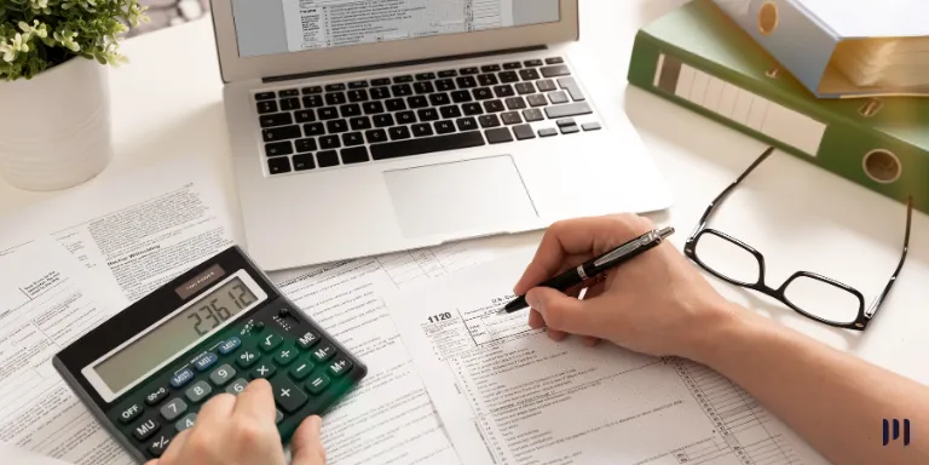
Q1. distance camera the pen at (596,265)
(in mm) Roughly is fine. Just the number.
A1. 905

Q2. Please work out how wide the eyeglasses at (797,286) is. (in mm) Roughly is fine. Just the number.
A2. 143

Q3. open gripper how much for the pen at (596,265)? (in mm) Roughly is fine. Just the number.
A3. 11

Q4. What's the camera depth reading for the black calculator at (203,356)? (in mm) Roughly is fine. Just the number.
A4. 873

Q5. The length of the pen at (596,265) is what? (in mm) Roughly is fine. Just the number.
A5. 131

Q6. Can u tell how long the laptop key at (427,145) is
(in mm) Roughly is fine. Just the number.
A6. 89

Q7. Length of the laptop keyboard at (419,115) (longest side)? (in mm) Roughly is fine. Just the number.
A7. 262

